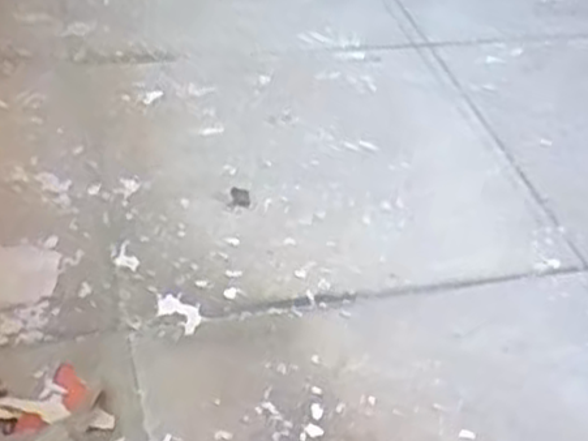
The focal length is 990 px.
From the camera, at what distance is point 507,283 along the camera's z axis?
2.751ft

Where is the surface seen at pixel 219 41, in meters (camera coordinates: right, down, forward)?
(-0.087, -0.211, 1.170)

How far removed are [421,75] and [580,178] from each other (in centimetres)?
25.6

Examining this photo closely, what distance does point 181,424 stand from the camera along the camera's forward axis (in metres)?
0.69

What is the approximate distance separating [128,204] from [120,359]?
19.1cm

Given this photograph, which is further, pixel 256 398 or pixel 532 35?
pixel 532 35

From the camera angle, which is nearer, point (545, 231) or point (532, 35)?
point (545, 231)

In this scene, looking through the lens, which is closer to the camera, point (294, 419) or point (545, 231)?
point (294, 419)

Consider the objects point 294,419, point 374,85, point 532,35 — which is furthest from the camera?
point 532,35

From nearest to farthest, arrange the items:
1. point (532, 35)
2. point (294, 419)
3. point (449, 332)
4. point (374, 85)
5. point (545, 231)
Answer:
point (294, 419), point (449, 332), point (545, 231), point (374, 85), point (532, 35)

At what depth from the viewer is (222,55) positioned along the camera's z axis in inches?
44.42

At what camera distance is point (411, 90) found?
1.11 metres

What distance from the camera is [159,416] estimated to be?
27.38 inches

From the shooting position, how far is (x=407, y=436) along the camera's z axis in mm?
698

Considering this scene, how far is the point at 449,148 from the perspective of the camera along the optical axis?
1030 millimetres

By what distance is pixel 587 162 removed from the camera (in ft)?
3.33

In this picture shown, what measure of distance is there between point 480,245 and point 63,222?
0.36 m

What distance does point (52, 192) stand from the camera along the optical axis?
2.931 ft

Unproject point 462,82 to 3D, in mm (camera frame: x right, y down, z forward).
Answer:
(197, -161, 1147)

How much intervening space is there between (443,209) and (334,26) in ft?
1.30

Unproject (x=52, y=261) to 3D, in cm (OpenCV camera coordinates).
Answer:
(-19.5, 3.3, 81.4)

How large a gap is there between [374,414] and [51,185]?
0.38 meters

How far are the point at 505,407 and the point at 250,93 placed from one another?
1.600 feet
